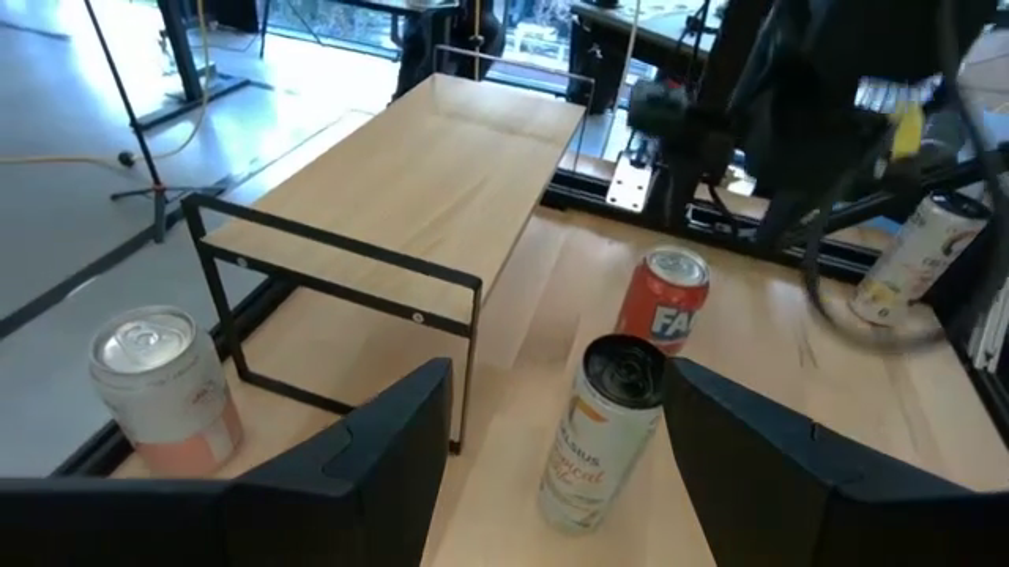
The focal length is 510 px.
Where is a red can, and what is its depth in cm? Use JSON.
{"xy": [667, 290], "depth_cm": 41.7}
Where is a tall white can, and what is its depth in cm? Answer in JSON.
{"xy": [610, 416], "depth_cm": 27.7}
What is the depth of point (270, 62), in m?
3.245
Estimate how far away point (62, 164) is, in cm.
212.0
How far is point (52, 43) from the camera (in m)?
3.024
